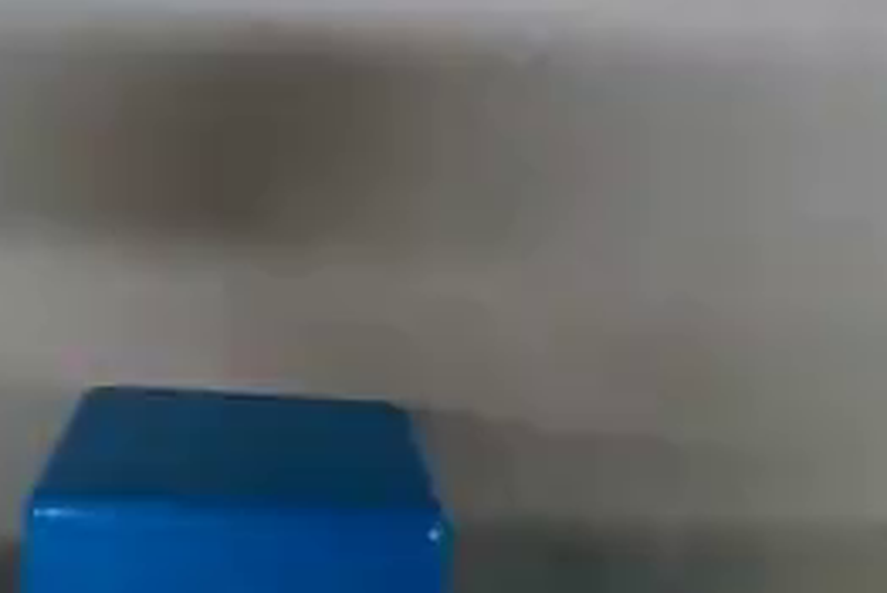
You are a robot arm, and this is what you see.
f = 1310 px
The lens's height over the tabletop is 19 cm.
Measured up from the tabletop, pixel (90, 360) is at 0 cm.
